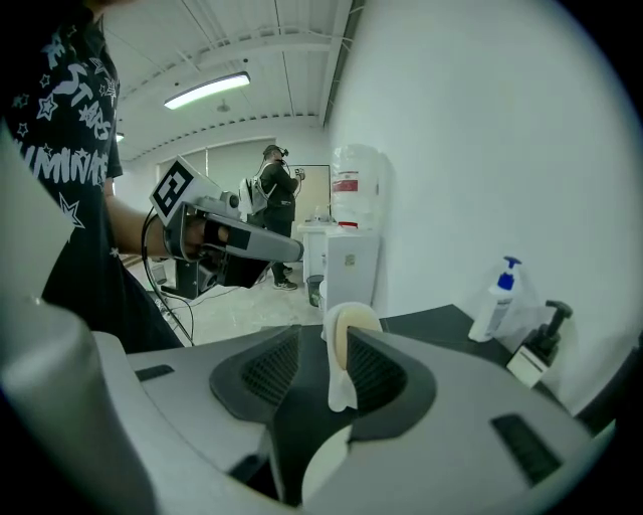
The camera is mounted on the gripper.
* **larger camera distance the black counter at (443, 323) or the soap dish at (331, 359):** the black counter
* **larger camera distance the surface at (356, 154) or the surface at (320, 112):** the surface at (320, 112)
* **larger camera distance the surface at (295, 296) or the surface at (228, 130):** the surface at (228, 130)
